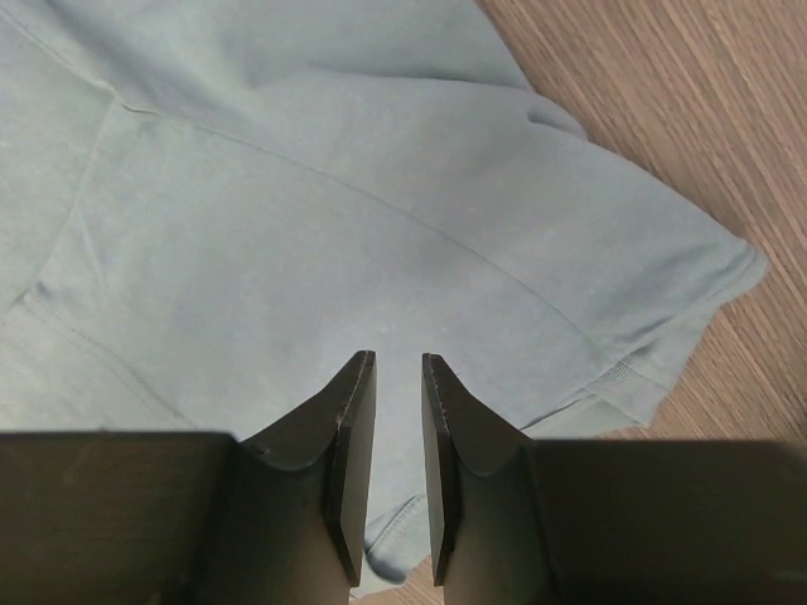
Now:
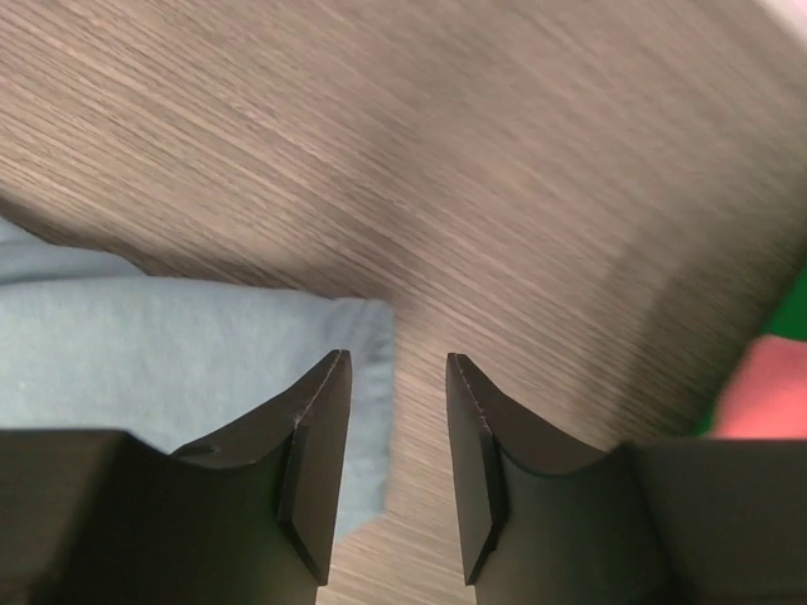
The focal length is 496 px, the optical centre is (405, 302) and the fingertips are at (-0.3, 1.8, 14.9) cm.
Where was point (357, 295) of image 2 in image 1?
[711, 215]
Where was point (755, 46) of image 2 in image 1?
out of view
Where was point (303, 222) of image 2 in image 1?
[705, 136]
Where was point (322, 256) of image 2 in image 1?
[703, 171]
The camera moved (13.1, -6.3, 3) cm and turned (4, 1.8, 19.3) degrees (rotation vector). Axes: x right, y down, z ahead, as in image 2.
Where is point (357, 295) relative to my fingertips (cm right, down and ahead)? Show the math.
Same point in image 1: (711, 215)
Lens distortion: small
Corrected for the turn = (711, 215) rotated by (-4, -1.8, -19.3) degrees = (647, 161)
Disparity in x = 647 − 357 = 290 px
Pixels from centre = 647 − 405 = 242 px
Depth = (focal length × move right − pixels from centre × move ahead) ÷ disparity = (496 × 13.1 − 242 × 3) ÷ 290 = (6497.6 − 726) ÷ 290 = 5771.6 ÷ 290 = 19.9 cm
Right of the camera = (x − centre x) × depth ÷ focal length = (357 − 405) × 19.9 ÷ 496 = -1.9 cm
Down from the camera = (y − centre y) × depth ÷ focal length = (295 − 302) × 19.9 ÷ 496 = -0.3 cm
From the fingertips = (right, down, depth) − fingertips = (-1.9, -0.3, 19.9) − (-0.3, 1.8, 14.9) = (-1.6, -2.1, 5.0) cm
Between the fingers? no
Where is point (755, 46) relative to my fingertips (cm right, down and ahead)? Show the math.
Same point in image 1: out of view, so can't triangulate
Depth ≈ 19.6 cm
Right of the camera ≈ 14.0 cm
Down from the camera ≈ -10.3 cm
From the fingertips = (right, down, depth) − fingertips = (14.0, -10.3, 19.6) − (-0.3, 1.8, 14.9) = (14.3, -12.1, 4.7) cm
Between the fingers? no
